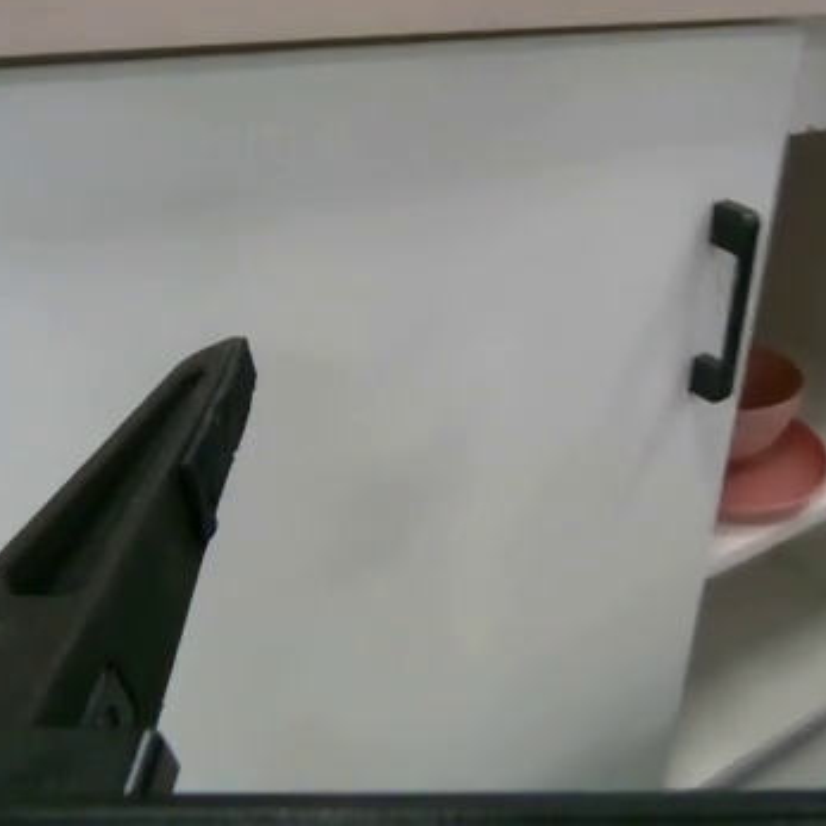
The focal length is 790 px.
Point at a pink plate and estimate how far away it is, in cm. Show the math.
Pixel: (777, 479)
Edge pixels: (755, 457), (793, 512)
Apparent size = √((793 - 755)² + (512 - 457)²) = 67 px
Real size ≈ 5.3 cm
Depth = focal length × real size / apparent size = 790 × 5.3 / 67 = 62.5 cm
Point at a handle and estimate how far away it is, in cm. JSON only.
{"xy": [734, 220], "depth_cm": 35.5}
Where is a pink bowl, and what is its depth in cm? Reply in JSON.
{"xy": [772, 382], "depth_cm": 65.6}
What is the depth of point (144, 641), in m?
0.091
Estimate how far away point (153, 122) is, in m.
0.219
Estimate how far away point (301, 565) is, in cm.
31.5
